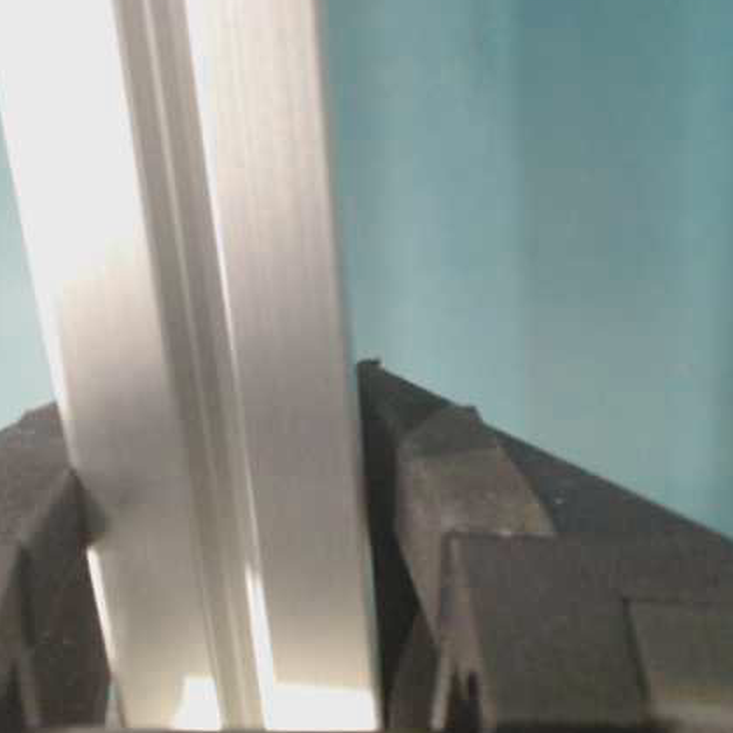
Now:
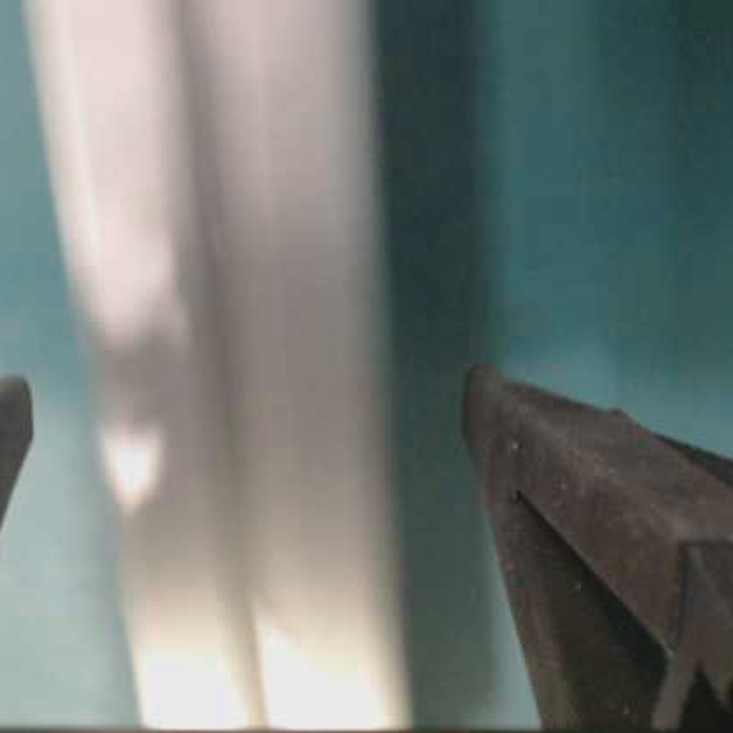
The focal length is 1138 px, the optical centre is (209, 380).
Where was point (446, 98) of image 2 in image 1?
out of view
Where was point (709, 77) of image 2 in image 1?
out of view
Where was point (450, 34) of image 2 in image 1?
out of view
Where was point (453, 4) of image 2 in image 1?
out of view
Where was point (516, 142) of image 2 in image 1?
out of view
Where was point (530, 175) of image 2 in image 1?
out of view
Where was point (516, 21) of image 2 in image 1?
out of view
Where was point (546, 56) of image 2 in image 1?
out of view
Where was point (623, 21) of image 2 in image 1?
out of view
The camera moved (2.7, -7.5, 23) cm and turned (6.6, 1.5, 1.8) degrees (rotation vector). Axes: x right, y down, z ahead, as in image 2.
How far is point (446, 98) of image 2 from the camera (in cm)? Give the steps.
In image 1: out of view, so can't triangulate
Estimated depth ~ 16.6 cm
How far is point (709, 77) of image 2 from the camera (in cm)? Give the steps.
In image 1: out of view, so can't triangulate
Estimated depth ~ 16.3 cm
